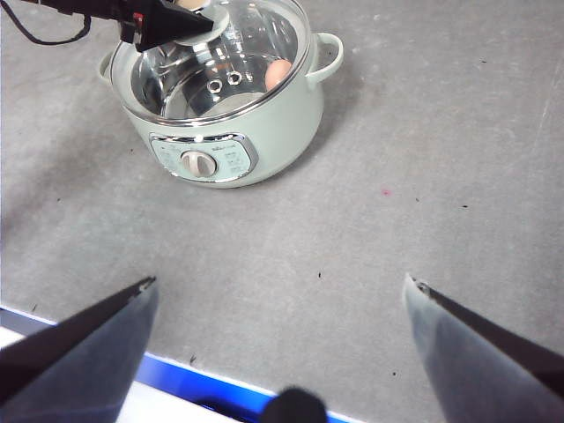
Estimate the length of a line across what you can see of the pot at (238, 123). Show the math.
Real span ≈ 23.7 cm
Edge pixels: (118, 94), (322, 94)
Span in pixels = 322 − 118 = 204 px
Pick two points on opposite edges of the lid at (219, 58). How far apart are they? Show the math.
Real span ≈ 23.1 cm
Edge pixels: (125, 105), (305, 16)
Span in pixels = √((305 − 125)² + (105 − 16)²) = 201 px
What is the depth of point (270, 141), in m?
0.446
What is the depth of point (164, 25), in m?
0.417
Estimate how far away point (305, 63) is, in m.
0.432
